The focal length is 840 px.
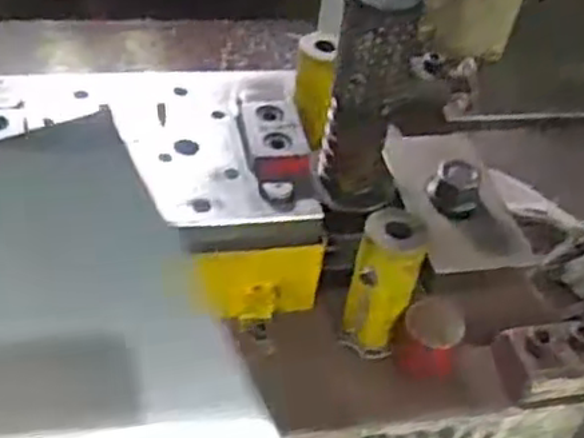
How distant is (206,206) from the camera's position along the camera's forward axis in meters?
0.53

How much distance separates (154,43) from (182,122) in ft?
2.86

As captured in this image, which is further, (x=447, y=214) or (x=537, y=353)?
(x=447, y=214)

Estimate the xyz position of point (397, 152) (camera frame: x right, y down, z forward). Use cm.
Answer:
(8.6, -5.3, 68.8)

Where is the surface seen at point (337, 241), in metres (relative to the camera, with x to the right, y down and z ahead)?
(0.032, 0.016, 0.591)

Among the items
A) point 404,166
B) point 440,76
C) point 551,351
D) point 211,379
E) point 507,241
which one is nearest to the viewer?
point 211,379

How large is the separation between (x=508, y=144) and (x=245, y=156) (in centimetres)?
48.8

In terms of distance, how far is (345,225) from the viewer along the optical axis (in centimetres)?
59.0

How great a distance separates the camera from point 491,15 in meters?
1.07

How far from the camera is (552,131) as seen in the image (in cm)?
106.8

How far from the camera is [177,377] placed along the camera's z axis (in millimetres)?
349

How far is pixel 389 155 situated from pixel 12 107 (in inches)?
11.51

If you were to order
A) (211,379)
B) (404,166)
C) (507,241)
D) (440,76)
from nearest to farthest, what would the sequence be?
(211,379)
(507,241)
(404,166)
(440,76)

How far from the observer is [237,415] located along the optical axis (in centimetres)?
34.7

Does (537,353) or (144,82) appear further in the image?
(144,82)

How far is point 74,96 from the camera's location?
590 millimetres

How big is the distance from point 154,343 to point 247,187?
0.689 feet

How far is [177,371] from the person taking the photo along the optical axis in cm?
35.0

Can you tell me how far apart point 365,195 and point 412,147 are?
0.362 ft

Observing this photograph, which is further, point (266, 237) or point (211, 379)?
point (266, 237)

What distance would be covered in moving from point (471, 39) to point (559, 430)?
63.8cm

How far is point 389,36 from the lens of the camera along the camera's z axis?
51.8cm

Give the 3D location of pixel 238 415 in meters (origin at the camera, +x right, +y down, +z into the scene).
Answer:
(-0.022, 0.083, 0.347)
